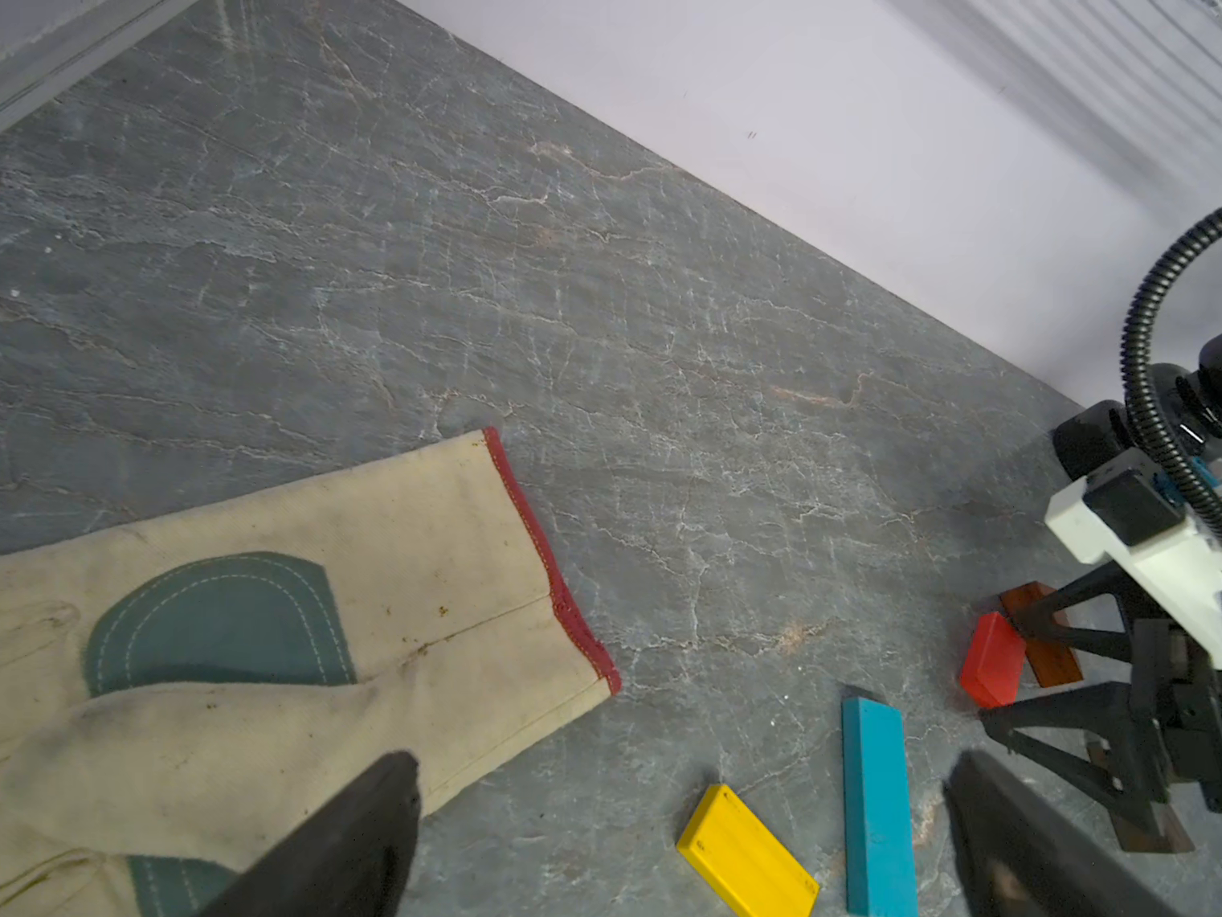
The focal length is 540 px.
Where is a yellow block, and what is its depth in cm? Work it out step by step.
Location: (727, 845)
Opposite edges: (723, 898), (781, 844)
Size in pixels = sqrt((781 - 723)^2 + (898 - 844)^2) = 79 px
True size: about 3.2 cm
Depth = focal length * true size / size in pixels = 540 * 3.2 / 79 = 21.9 cm
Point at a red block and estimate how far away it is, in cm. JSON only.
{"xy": [995, 657], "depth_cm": 33.4}
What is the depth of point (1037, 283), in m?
0.545
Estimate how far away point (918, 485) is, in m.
0.418
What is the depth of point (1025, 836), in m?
0.075
